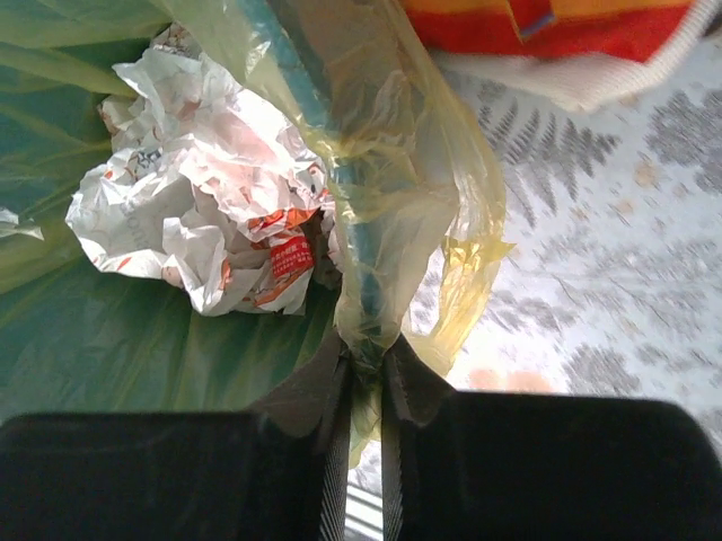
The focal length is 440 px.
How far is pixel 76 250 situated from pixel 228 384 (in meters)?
0.118

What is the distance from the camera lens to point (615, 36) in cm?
26.9

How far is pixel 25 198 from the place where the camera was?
0.225 metres

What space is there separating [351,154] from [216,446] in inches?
3.10

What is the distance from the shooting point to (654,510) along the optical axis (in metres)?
0.029

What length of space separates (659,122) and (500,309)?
0.186 metres

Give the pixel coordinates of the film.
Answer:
(384,225)

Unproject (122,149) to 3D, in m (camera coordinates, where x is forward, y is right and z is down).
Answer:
(0.242, -0.134, -0.071)

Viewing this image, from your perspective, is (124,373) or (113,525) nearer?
(113,525)

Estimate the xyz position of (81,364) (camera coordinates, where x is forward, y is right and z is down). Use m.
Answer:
(0.233, -0.151, 0.047)

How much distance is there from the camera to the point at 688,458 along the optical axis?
0.032m

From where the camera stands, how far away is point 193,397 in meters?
0.239

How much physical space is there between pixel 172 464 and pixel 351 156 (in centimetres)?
8.1

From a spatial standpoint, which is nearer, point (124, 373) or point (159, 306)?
point (124, 373)

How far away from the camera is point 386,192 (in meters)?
0.109

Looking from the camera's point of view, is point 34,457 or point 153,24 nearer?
point 34,457

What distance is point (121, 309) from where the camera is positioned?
256mm

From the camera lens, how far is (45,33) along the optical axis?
0.200 metres
